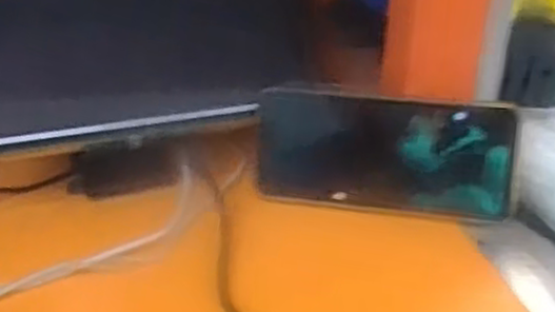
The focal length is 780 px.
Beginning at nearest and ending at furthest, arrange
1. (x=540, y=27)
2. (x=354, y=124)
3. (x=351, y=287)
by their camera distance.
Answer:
(x=351, y=287) → (x=354, y=124) → (x=540, y=27)

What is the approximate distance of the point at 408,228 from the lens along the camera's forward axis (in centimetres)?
52.6

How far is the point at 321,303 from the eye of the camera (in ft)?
1.553

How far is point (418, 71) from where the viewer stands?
20.70 inches

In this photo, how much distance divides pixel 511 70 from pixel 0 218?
44.6 centimetres

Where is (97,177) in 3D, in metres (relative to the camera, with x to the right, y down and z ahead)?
(-0.133, 0.016, 0.566)

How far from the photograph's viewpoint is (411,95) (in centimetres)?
53.3

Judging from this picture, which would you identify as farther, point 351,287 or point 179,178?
point 179,178

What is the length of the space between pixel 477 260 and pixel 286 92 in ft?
0.522

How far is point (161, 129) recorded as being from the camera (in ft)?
1.733

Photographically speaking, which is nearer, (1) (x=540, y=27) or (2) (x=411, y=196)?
(2) (x=411, y=196)

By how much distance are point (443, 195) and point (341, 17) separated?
224mm

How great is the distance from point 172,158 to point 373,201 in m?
0.151

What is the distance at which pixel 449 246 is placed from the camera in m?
0.513

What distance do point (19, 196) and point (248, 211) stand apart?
168 mm

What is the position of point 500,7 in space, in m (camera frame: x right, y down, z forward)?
(0.141, -0.095, 0.515)

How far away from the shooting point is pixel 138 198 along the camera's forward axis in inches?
21.52

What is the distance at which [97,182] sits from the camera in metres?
0.562

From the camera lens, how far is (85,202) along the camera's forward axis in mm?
544

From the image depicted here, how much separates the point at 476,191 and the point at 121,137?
235mm

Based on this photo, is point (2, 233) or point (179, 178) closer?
point (2, 233)

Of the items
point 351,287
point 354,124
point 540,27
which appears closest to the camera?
point 351,287

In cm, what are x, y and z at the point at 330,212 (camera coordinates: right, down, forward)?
(3.4, 3.7, 53.0)
